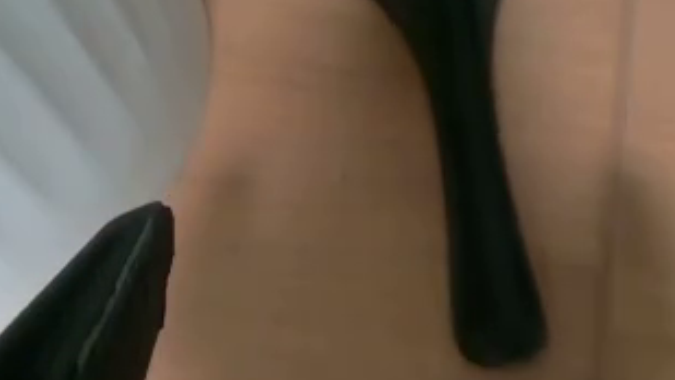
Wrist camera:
Checking: how far is the black utensil at pixel (457, 127) from the spot at (643, 162)?

0.052 meters.

Checking: how far is the spot at (374, 167) from the spot at (442, 285)?

0.039 meters.

Checking: how far is the spot at (215, 370) from the spot at (383, 195)?

0.063 meters.

Checking: how far is the spot at (228, 276) from the spot at (12, 22)?

0.075 meters.

Estimate how far from the lens the black utensil at pixel (457, 127) is.

0.190 meters.

